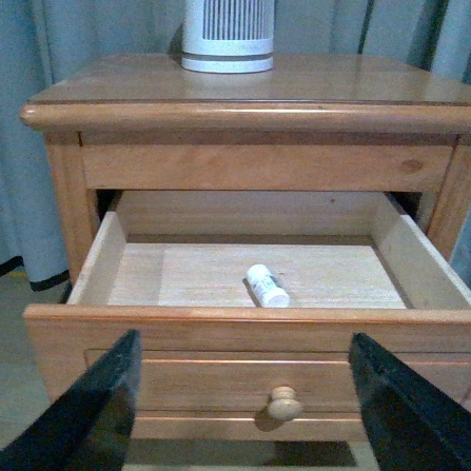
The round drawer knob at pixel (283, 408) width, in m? Around 0.024 meters across.
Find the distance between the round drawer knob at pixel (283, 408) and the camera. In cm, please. It's roughly 31.5 centimeters from the lens.
